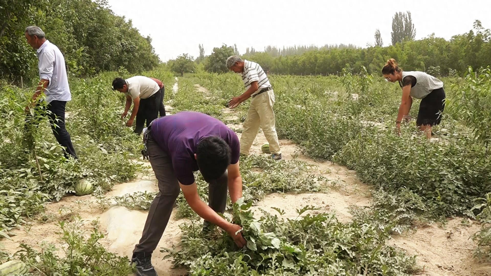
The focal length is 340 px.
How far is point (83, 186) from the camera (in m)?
4.30
